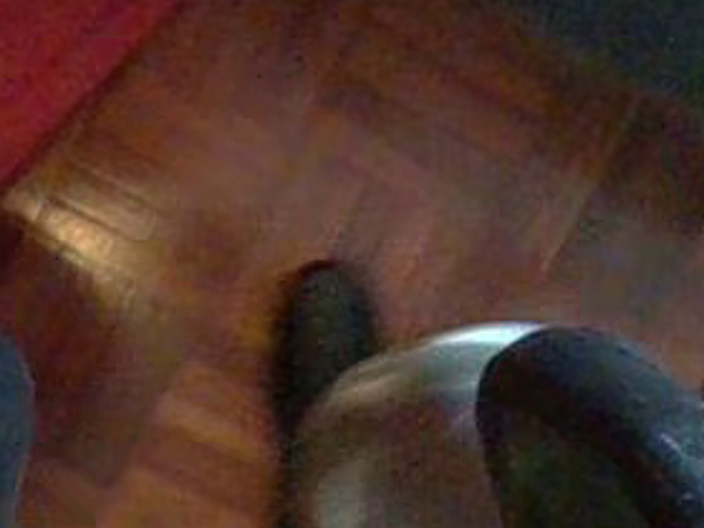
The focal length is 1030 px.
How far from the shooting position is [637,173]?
0.674m

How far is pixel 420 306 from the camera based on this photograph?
2.168 feet

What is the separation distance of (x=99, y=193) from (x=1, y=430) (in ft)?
1.863

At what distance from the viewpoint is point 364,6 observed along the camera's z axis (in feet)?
2.124

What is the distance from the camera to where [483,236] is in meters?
0.665

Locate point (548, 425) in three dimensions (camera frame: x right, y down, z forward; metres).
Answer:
(0.017, 0.014, 0.093)

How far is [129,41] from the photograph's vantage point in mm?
572

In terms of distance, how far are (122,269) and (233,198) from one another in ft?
0.272

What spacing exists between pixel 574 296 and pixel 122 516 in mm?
321

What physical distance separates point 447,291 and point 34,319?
0.864ft

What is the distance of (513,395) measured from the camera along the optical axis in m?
0.101

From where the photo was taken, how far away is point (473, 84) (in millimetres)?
659

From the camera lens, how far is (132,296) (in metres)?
0.636

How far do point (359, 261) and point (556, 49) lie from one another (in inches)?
7.01

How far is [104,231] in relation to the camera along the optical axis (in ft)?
2.070

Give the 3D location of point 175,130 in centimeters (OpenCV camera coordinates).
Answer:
(-11.1, -8.3, 63.2)

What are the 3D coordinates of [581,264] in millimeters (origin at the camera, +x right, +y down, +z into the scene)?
(141, 1, 676)

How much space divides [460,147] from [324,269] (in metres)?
0.114
